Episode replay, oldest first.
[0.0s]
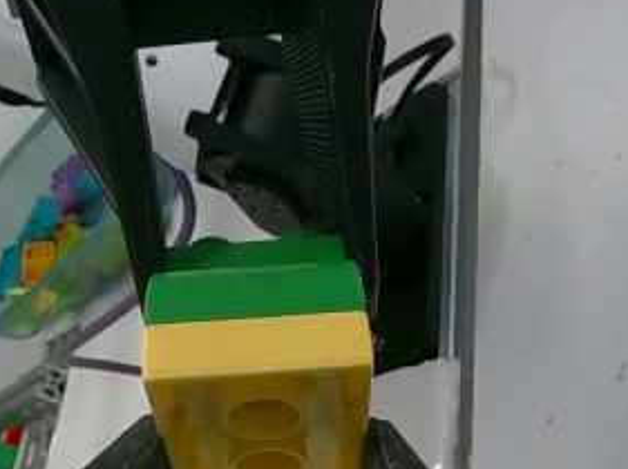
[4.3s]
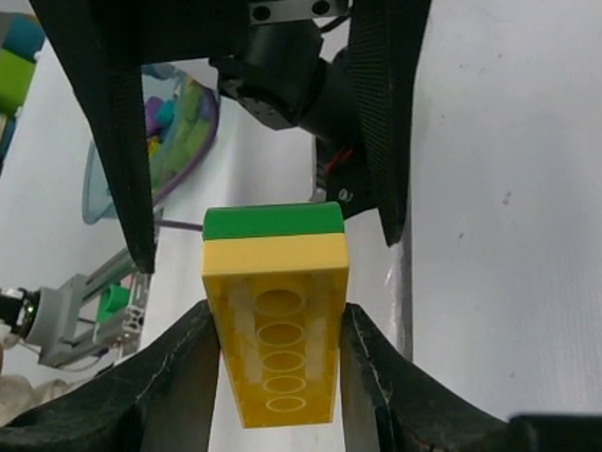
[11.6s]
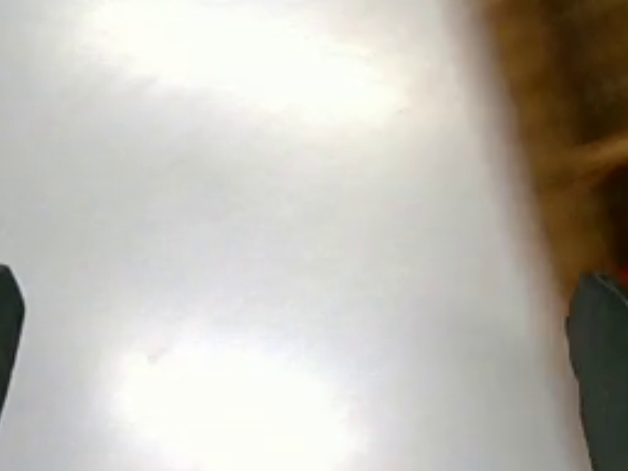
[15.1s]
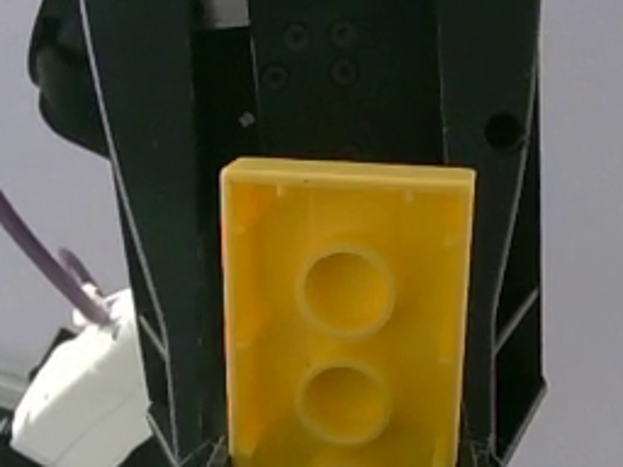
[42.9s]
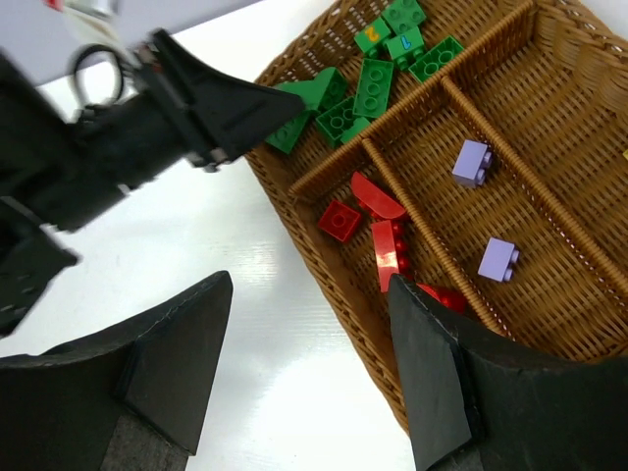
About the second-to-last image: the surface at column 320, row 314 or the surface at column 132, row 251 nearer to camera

the surface at column 320, row 314

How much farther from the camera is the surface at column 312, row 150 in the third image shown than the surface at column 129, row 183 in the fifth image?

59 mm

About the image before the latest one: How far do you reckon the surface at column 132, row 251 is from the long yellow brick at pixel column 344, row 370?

around 79 mm

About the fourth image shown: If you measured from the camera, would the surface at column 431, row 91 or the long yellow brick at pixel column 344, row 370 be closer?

the long yellow brick at pixel column 344, row 370

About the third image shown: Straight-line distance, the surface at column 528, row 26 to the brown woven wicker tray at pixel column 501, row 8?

around 9 mm

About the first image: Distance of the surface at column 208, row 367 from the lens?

around 124 mm

